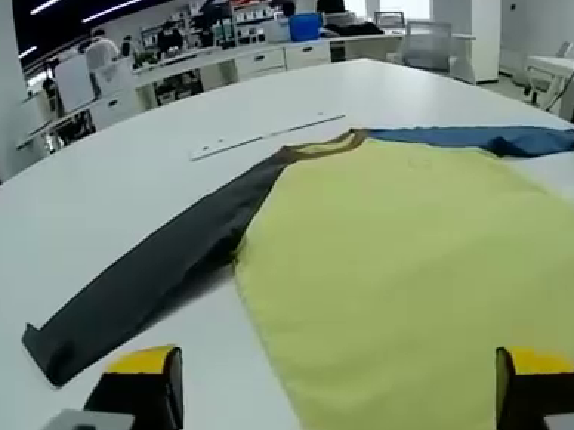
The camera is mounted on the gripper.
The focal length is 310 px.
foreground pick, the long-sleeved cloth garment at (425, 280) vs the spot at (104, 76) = The long-sleeved cloth garment at (425, 280).
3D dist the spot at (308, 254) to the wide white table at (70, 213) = 44.8cm.
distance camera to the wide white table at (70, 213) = 45.6cm.
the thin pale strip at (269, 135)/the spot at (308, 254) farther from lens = The thin pale strip at (269, 135).
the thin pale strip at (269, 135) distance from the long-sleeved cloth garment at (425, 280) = 39.4cm.
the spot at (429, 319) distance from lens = 19.4cm.
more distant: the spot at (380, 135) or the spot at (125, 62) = The spot at (125, 62).
